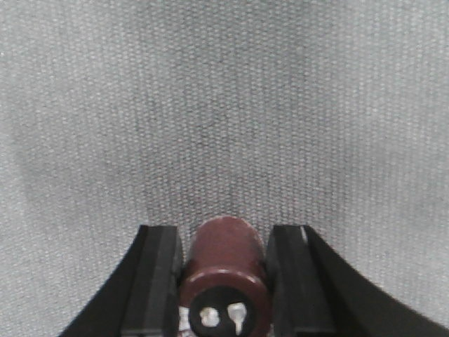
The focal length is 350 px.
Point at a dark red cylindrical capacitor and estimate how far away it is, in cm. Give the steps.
Pixel: (223, 291)
Edge pixels: (183, 276), (265, 276)
Apparent size = 265 - 183 = 82 px
Real size ≈ 2.2 cm
Depth = focal length * real size / apparent size = 350 * 2.2 / 82 = 9.4 cm
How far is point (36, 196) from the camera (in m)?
0.137
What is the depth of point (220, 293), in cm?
9.1
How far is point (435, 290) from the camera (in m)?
0.135
